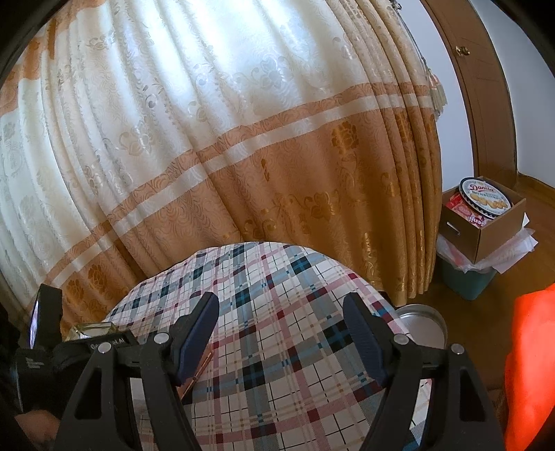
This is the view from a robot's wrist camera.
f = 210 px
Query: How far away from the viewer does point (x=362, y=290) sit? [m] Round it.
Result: I'd estimate 0.18 meters.
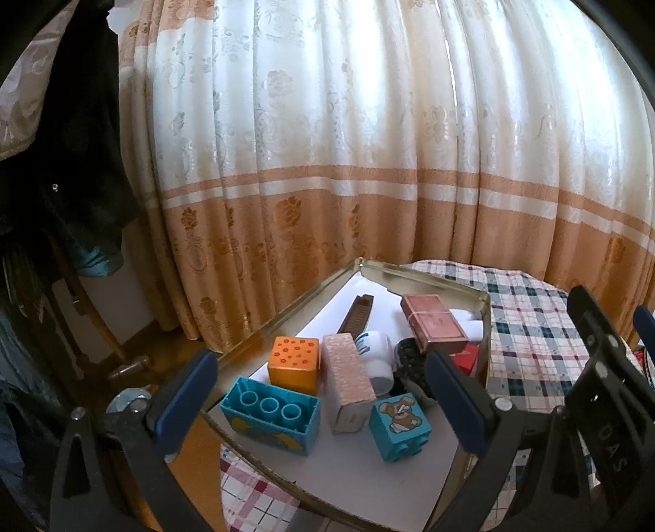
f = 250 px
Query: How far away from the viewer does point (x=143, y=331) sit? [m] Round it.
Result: I'd estimate 1.09 meters.
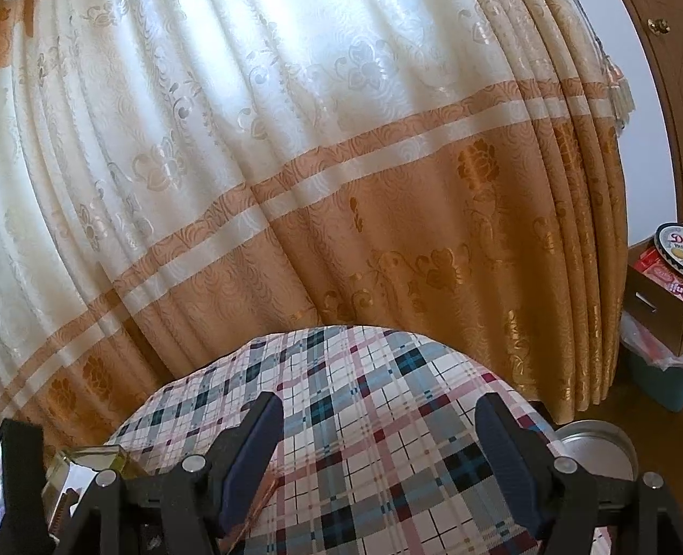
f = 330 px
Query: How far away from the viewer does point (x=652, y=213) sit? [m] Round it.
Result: I'd estimate 0.62 meters.
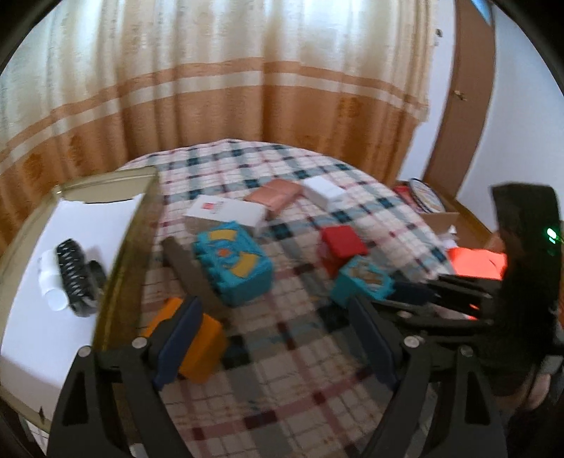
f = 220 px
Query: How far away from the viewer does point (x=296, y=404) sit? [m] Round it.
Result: I'd estimate 0.11 meters.
